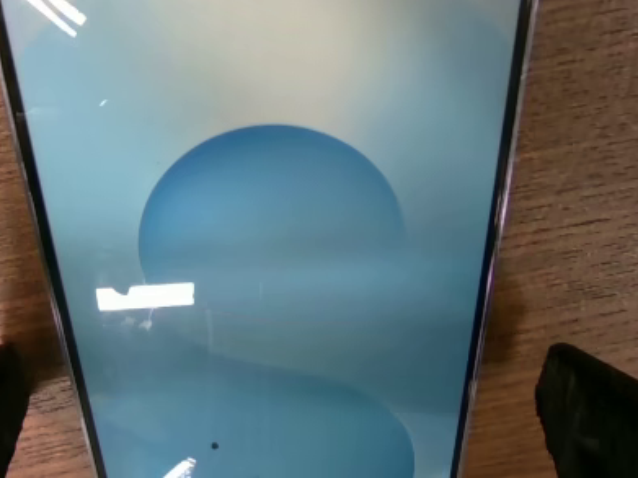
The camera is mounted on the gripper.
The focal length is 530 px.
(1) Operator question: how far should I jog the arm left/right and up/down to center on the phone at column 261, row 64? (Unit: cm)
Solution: Left 0.3 cm and up 5.4 cm.
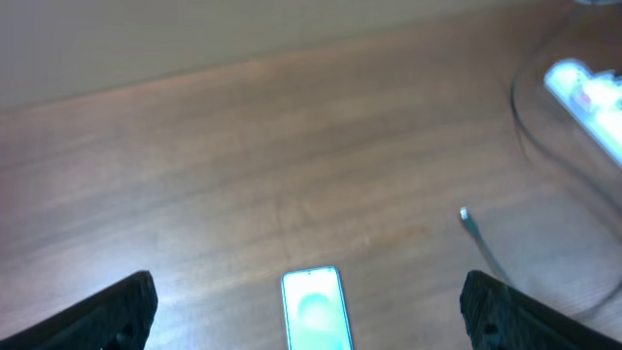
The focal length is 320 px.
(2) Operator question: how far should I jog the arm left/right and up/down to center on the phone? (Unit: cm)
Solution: Right 0.3 cm and down 22.9 cm.
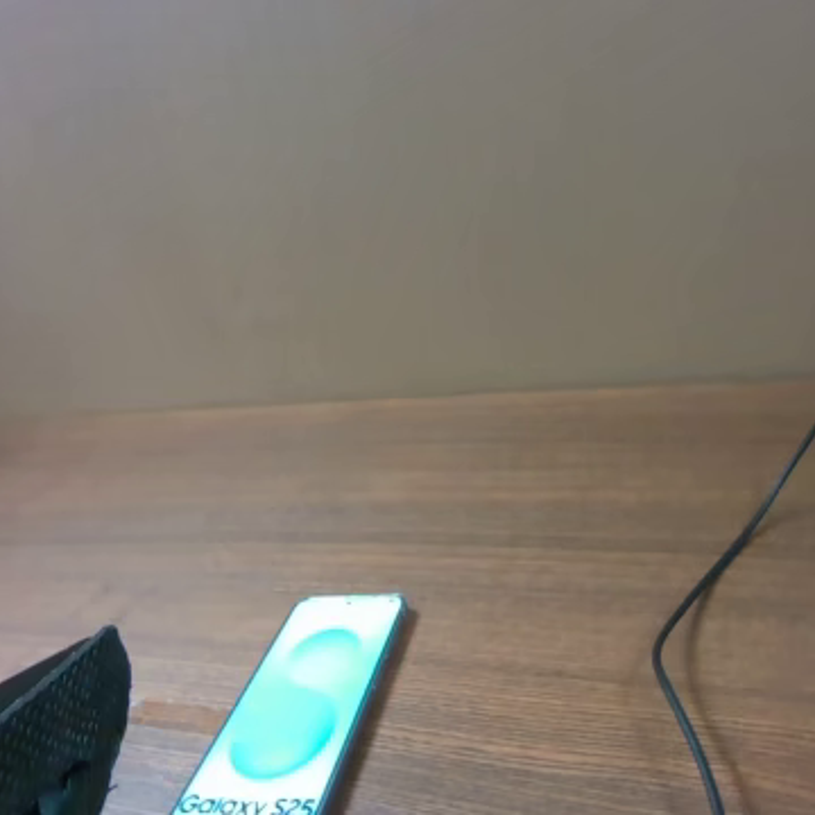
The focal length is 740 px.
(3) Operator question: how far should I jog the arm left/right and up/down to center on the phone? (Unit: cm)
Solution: Left 9.2 cm and down 20.4 cm.
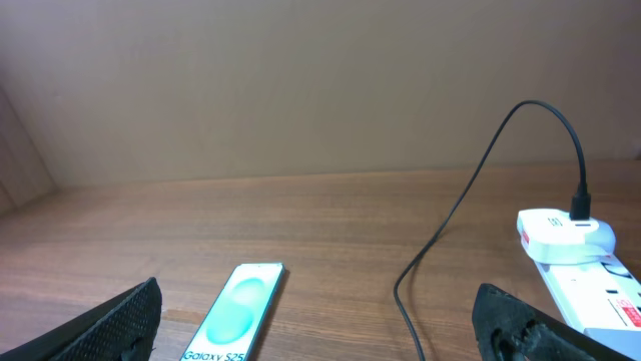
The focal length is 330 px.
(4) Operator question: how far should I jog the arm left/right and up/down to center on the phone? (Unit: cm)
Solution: Left 9.2 cm and down 20.3 cm.
